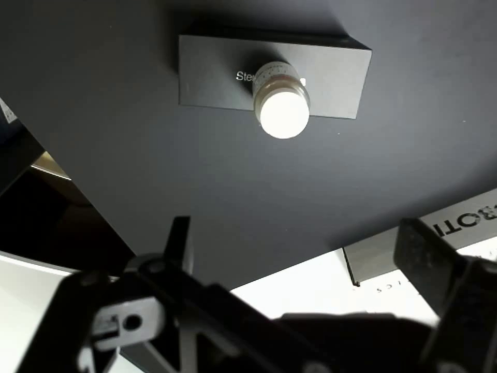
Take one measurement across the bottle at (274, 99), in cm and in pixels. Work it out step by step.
Real size ≈ 4.8 cm
Endpoints: (253, 101), (308, 98)
Size in pixels = √((308 - 253)² + (101 - 98)²) = 55 px
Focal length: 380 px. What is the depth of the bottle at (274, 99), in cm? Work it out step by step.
Distance = focal length · real size / size in pixels = 380 · 4.8 / 55 = 33.2 cm
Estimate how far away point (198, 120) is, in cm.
54.4
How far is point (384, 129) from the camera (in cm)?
53.7
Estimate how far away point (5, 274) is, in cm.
104.5
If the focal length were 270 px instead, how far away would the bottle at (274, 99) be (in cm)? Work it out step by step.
Distance = focal length · real size / size in pixels = 270 · 4.8 / 55 = 23.6 cm
